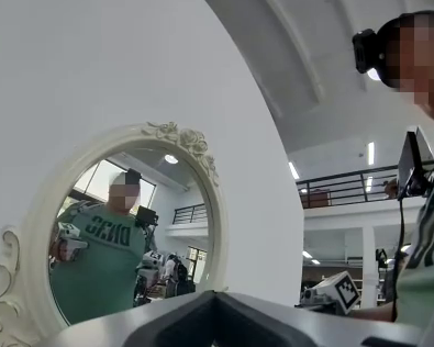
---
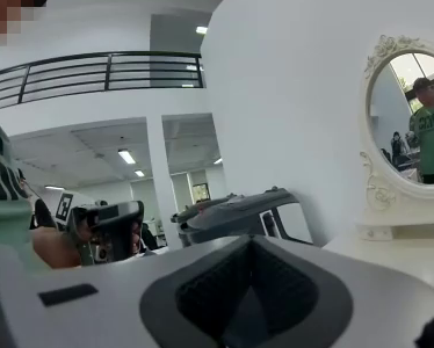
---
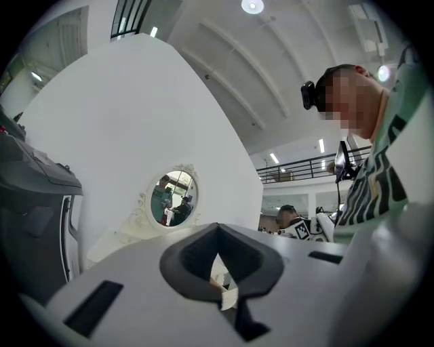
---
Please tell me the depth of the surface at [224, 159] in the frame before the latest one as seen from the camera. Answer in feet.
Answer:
8.2 ft
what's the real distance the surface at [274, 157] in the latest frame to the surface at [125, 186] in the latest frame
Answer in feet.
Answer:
20.3 ft
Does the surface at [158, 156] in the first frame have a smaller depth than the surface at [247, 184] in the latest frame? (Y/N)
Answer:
Y
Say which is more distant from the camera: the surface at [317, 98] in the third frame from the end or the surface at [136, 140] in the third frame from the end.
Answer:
The surface at [317, 98] in the third frame from the end
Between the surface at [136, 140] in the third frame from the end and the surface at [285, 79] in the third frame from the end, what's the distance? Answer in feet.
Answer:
18.4 ft
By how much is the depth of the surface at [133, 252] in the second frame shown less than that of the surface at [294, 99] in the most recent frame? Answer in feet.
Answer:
10.1 ft
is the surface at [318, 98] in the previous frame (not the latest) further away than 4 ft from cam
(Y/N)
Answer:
N
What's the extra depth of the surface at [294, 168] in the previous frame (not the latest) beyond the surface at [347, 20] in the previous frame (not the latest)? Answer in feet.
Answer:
2.2 ft
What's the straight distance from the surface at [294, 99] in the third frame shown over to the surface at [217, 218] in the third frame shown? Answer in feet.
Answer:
19.1 ft
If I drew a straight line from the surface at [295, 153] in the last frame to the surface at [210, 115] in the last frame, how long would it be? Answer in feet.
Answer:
16.2 ft
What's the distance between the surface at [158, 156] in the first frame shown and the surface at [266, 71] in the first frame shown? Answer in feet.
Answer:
18.0 ft
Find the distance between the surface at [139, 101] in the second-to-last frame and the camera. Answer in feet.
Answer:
8.0 ft
